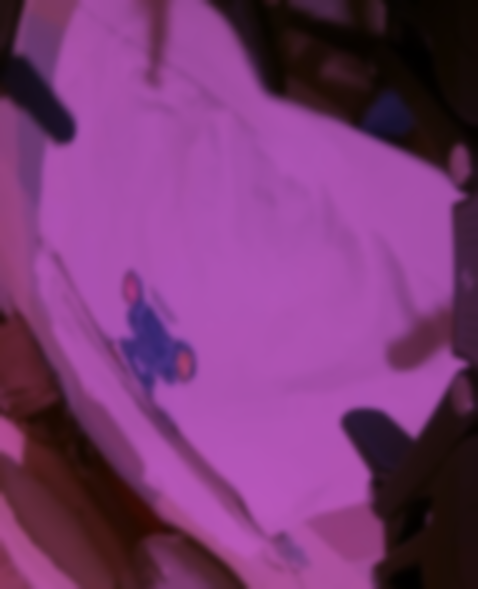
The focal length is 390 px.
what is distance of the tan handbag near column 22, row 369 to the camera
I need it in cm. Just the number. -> 73.1
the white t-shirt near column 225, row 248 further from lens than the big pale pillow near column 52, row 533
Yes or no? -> No
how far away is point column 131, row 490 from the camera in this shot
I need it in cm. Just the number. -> 66.9
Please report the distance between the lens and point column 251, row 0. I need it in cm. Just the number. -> 9.9
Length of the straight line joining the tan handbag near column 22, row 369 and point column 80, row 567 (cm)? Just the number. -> 41.8
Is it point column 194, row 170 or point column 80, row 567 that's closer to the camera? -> point column 194, row 170
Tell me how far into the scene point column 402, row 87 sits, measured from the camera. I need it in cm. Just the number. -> 7.5
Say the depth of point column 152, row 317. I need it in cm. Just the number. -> 31.5
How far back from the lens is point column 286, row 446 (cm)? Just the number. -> 25.1
